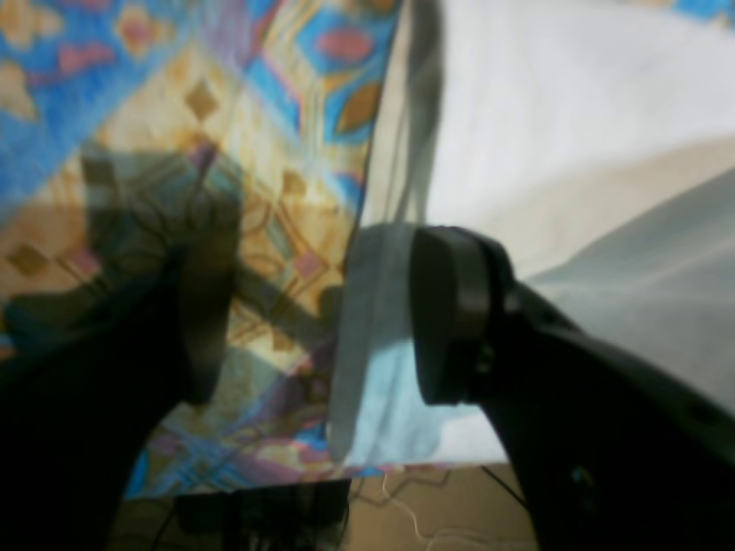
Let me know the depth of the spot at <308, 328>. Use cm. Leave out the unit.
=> 14.0
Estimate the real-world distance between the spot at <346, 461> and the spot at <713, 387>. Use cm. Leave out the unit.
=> 16.7
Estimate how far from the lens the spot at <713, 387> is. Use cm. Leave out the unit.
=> 19.5
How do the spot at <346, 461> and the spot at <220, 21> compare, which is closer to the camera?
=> spot at <220, 21>
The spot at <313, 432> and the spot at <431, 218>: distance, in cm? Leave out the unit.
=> 8.9
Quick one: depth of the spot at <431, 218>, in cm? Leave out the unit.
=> 13.8
